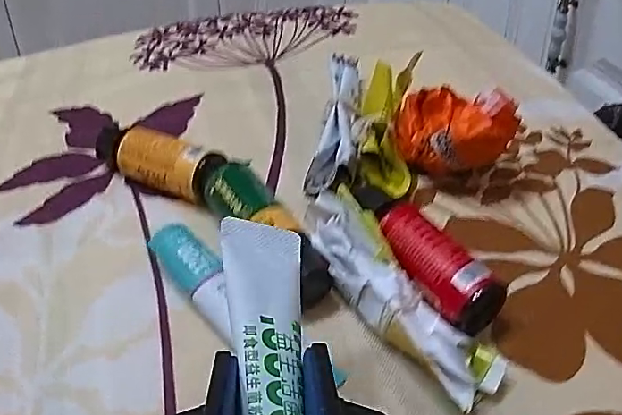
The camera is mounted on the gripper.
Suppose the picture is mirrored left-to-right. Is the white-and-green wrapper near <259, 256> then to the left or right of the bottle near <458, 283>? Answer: right
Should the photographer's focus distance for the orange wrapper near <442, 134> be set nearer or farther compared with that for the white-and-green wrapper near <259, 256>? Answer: farther
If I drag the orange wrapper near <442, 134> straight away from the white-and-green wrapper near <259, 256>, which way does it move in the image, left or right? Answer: right
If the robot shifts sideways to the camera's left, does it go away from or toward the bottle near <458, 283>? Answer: away from
